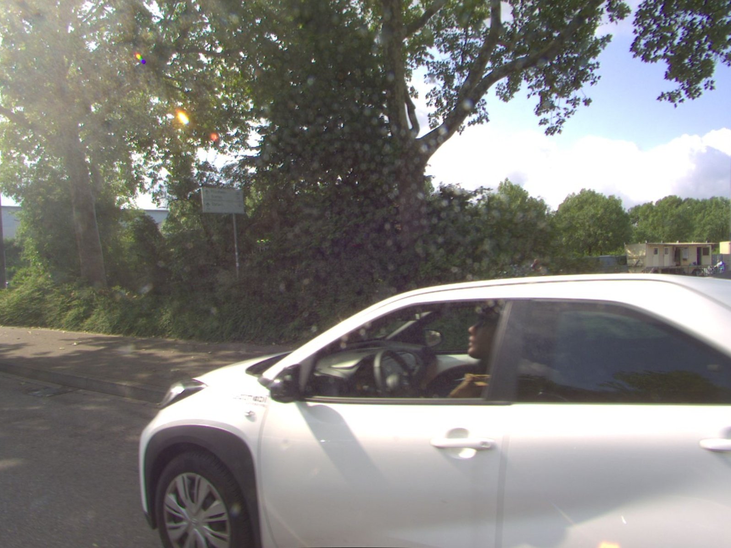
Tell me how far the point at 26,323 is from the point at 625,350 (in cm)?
1688

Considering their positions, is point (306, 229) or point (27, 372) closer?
point (27, 372)

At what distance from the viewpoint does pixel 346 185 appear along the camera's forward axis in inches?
376

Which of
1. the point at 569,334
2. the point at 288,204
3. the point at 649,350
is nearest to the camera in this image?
the point at 569,334

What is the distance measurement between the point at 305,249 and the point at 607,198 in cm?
4712

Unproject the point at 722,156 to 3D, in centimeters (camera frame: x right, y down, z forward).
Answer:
(448, -142, 581)

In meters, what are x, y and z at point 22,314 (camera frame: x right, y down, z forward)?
(-11.29, 1.28, 14.39)

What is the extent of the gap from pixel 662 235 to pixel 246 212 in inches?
2176

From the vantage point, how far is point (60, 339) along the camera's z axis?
10572 millimetres

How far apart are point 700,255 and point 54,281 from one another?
60.1 m

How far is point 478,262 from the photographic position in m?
8.32

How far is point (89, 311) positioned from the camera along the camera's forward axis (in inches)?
508

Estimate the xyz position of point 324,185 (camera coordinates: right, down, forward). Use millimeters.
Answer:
(-850, -1761, 9286)

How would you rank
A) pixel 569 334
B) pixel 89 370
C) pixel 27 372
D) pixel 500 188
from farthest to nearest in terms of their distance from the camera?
pixel 500 188 → pixel 27 372 → pixel 89 370 → pixel 569 334

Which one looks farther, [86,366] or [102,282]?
[102,282]

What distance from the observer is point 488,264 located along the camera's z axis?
862cm

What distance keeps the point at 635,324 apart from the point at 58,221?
1858cm

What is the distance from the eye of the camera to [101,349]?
29.9 feet

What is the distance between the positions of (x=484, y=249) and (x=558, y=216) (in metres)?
46.6

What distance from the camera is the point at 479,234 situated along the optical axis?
7850 millimetres

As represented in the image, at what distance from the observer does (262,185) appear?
467 inches

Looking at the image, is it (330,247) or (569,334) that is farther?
(330,247)

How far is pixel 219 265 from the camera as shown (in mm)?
11550
